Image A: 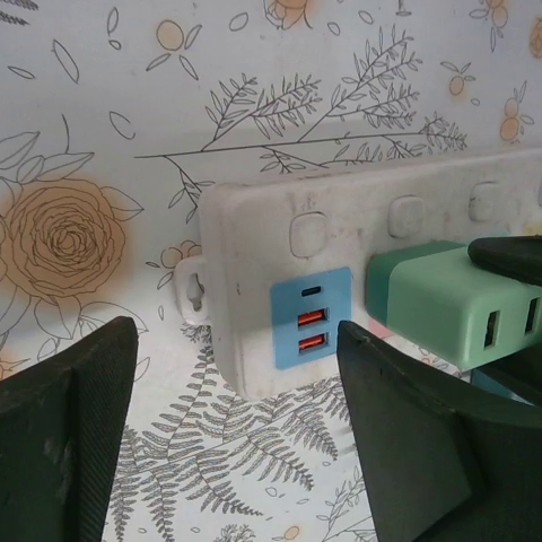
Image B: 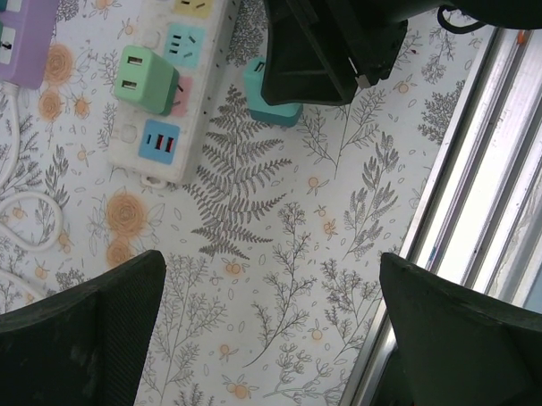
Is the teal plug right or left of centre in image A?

right

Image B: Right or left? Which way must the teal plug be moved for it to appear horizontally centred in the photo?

right

